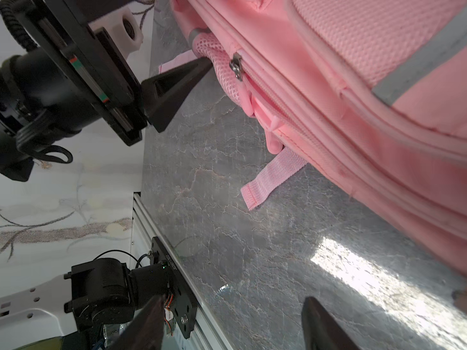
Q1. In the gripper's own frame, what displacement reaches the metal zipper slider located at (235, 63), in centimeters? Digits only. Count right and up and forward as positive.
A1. [0.5, 9.4, 11.3]

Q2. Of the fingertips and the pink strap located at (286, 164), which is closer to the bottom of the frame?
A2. The fingertips.

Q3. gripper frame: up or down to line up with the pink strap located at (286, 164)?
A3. up

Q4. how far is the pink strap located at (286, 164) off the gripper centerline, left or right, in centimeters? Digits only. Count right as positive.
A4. 5.1

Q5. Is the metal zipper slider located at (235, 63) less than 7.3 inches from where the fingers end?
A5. Yes.

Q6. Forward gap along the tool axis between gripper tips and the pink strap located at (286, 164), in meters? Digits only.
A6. 0.118

